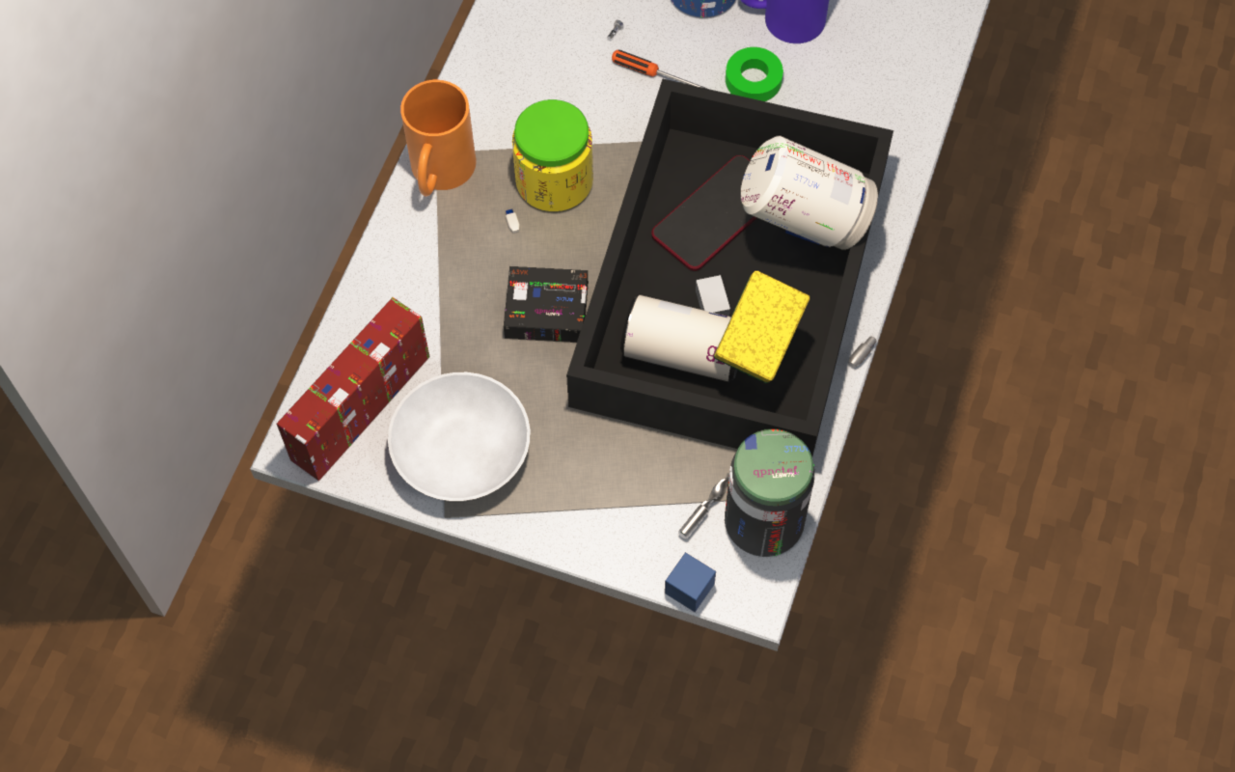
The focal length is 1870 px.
[request] Which of the surface at column 438, row 550 and the phone near column 706, row 218 is the camera farther from?
[reply] Between the surface at column 438, row 550 and the phone near column 706, row 218, the object deeper in the scene is the surface at column 438, row 550.
[request] Could you estimate how far the block near column 712, row 295 is from the camera?
[reply] The camera is separated from the block near column 712, row 295 by 1.99 m.
[request] From the camera, how far is the jar near column 769, row 492?
[reply] Relative to the camera, the jar near column 769, row 492 sits at a depth of 1.76 m.
[request] How far does the surface at column 919, row 124 lie from the point of view of this shot?
[reply] The surface at column 919, row 124 lies at roughly 2.12 m from the camera.
[request] How far into the scene is the surface at column 687, row 627, counting from the camera?
[reply] Looking through the camera, the surface at column 687, row 627 is about 2.55 m away.
[request] How much larger is the depth of the surface at column 1217, row 145 than that of the surface at column 881, row 122?
[reply] With the surface at column 881, row 122 set to zero depth, the surface at column 1217, row 145 sits at 0.78 m.
[request] Is the surface at column 279, row 430 nearer than 3 m to the camera or not?
[reply] yes
